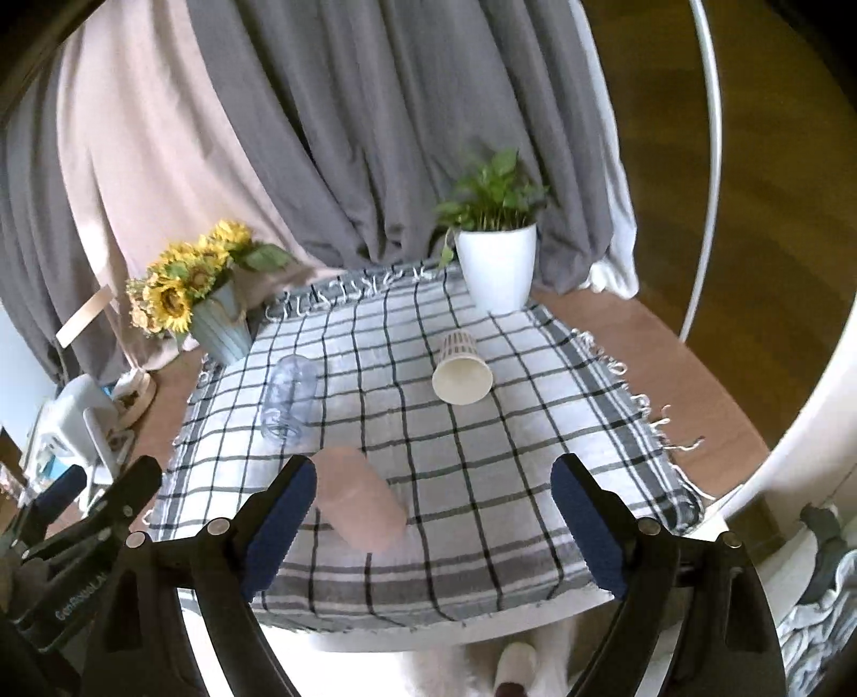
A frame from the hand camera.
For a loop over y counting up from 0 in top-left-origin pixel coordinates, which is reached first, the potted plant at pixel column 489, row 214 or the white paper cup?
The potted plant
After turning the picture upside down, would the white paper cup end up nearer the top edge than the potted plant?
Yes
